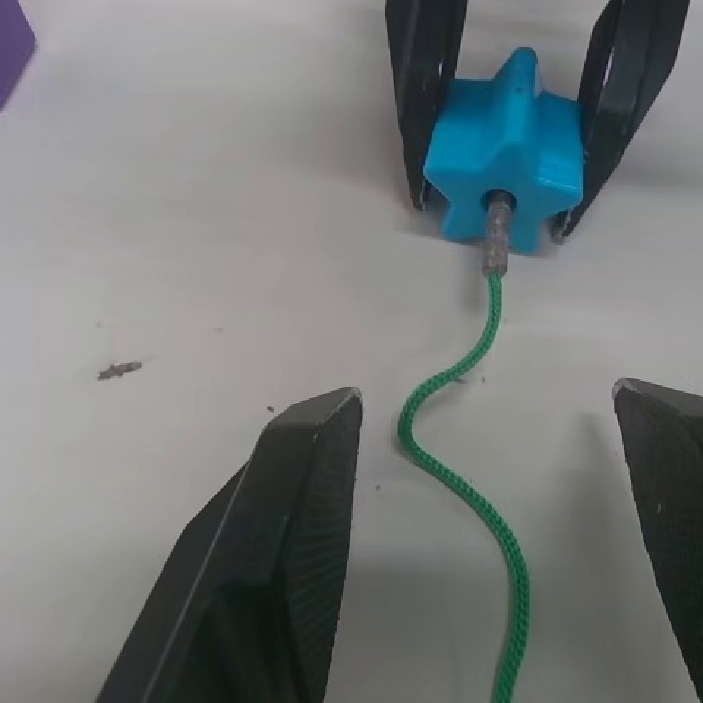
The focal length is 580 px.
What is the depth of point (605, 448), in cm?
10.8
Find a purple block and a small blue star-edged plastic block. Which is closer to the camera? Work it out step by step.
Purple block: at (0, 32), depth: about 13.6 cm
Small blue star-edged plastic block: at (507, 135), depth: about 10.7 cm
Depths: 10.7 < 13.6
Closer to the camera: small blue star-edged plastic block
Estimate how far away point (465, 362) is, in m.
0.113
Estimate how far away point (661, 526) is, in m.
0.078
